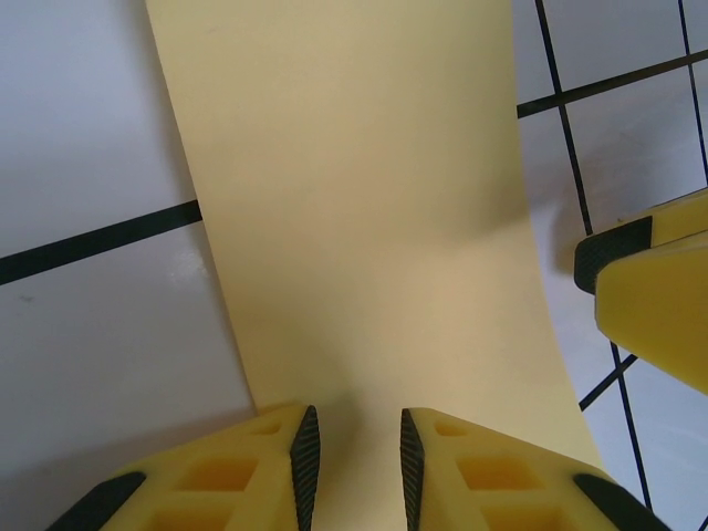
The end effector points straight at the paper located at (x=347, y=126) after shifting zero centimetres to the left and six centimetres up.
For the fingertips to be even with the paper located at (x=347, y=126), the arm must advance three centimetres.
